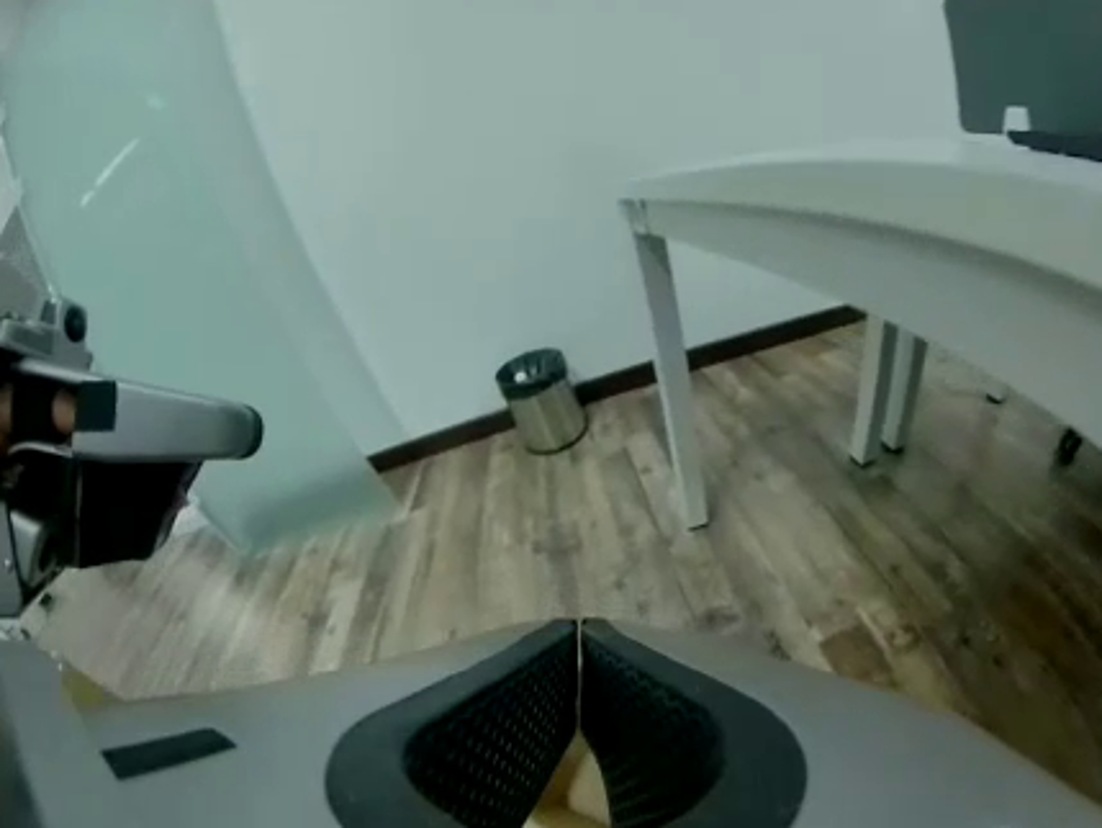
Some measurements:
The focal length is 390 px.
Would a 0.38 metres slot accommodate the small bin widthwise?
Yep.

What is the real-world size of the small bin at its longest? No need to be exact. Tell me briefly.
My estimate is 0.3 metres.

